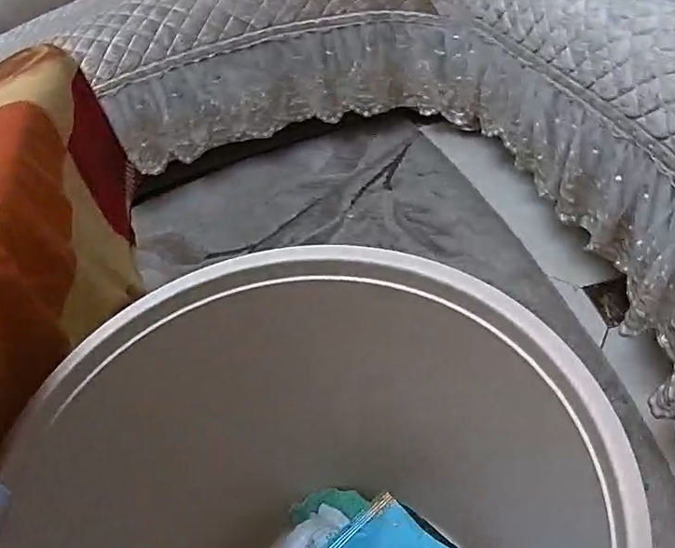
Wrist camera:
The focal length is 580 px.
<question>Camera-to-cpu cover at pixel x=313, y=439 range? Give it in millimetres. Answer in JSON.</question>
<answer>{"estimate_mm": null}</answer>
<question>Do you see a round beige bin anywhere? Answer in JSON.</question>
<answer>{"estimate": true}</answer>
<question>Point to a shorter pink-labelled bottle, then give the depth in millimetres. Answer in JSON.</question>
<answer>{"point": null, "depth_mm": null}</answer>
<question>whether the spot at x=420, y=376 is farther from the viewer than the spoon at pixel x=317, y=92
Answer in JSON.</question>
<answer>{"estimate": null}</answer>
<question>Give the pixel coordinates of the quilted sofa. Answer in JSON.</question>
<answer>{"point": [579, 61]}</answer>
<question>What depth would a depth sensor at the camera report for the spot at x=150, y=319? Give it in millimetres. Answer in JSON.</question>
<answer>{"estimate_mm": 257}</answer>
